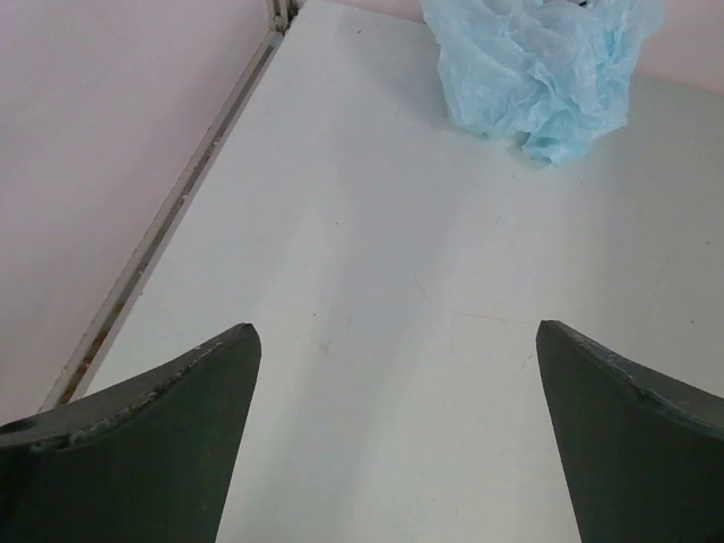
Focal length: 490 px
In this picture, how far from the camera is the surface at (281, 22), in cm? 65.5 cm
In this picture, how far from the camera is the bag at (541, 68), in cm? 46.0 cm
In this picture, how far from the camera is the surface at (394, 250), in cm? 46.7 cm
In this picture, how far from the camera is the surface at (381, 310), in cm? 43.7 cm
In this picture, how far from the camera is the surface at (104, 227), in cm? 44.7 cm
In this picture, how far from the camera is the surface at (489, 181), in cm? 51.1 cm
